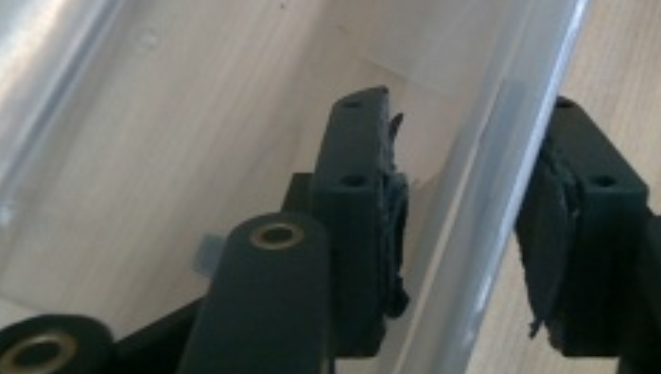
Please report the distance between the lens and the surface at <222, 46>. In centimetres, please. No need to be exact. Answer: 17
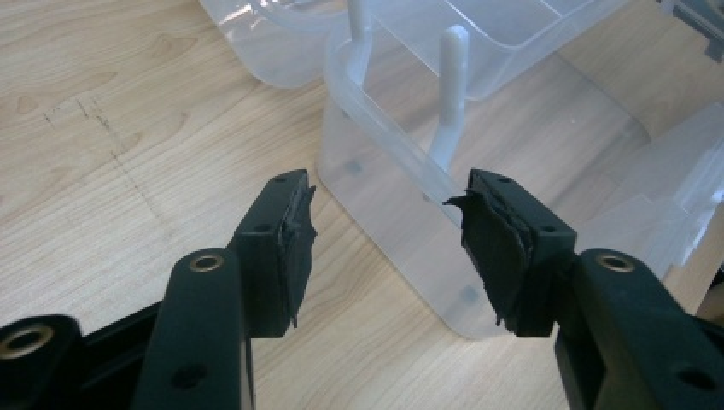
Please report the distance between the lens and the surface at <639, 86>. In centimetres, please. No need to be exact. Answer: 40
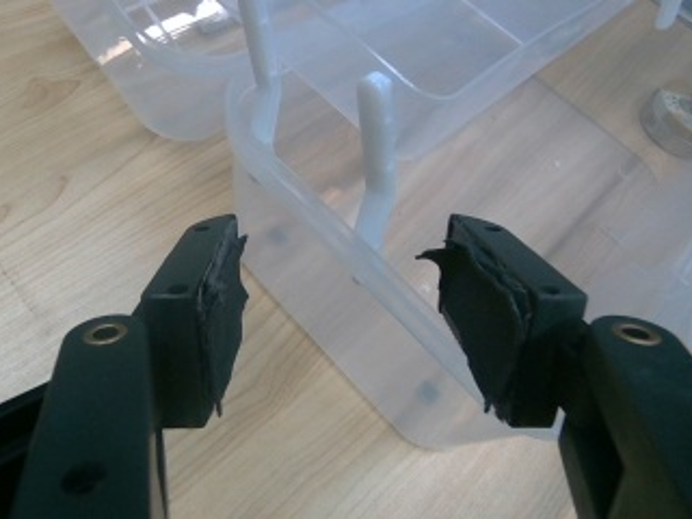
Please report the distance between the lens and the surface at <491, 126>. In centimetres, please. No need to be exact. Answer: 36
